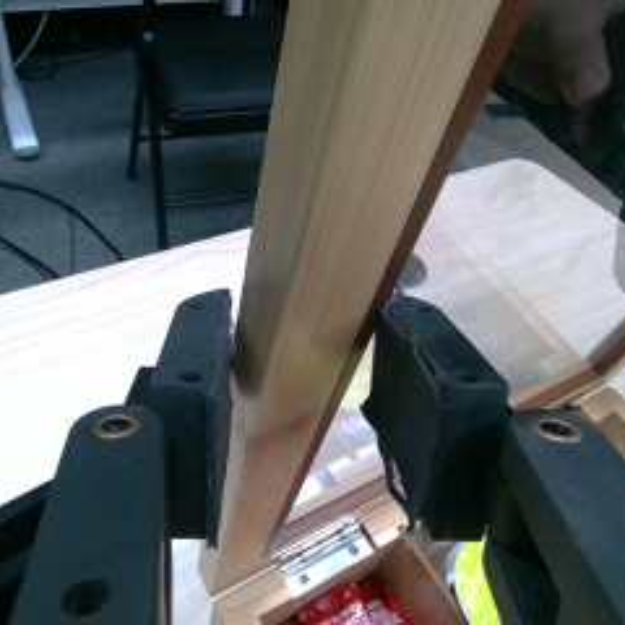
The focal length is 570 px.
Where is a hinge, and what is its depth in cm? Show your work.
Pixel: (337, 548)
Opposite edges: (285, 576), (365, 532)
Apparent size = sqrt((365 - 285)^2 + (576 - 532)^2) = 91 px
Real size ≈ 3.6 cm
Depth = focal length * real size / apparent size = 570 * 3.6 / 91 = 22.5 cm
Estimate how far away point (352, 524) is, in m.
0.225
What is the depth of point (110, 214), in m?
1.432
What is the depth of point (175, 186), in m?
1.541
